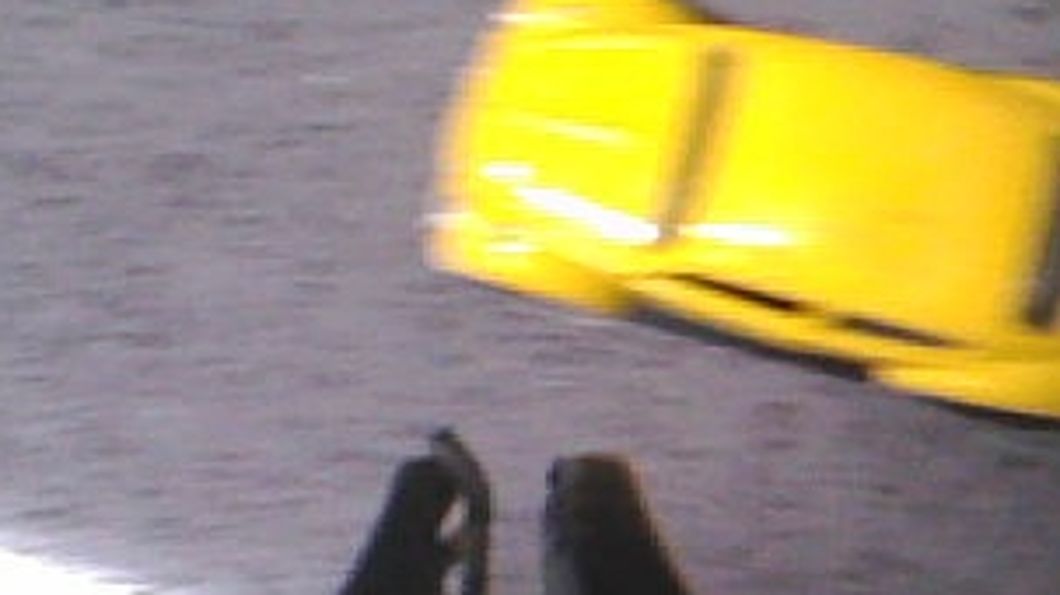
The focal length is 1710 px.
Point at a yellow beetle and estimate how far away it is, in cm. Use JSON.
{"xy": [991, 239], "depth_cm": 22.4}
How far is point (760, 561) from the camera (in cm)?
25.1
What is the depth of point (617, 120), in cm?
24.1
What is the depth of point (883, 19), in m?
0.267
